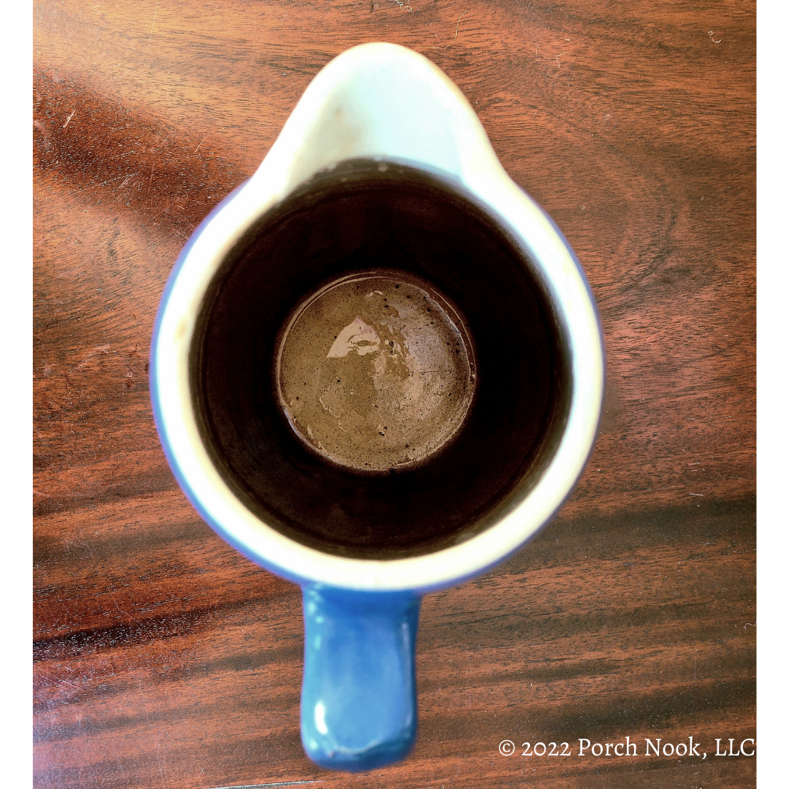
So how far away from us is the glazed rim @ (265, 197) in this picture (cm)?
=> Approx. 22.8 cm
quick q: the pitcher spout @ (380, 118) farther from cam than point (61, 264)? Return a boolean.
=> False
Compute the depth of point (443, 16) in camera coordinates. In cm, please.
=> Approx. 29.5 cm
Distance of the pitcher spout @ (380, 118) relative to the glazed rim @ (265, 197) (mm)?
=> Approx. 35 mm
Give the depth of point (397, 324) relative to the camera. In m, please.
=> Approx. 0.311 m
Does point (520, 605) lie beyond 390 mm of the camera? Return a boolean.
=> False
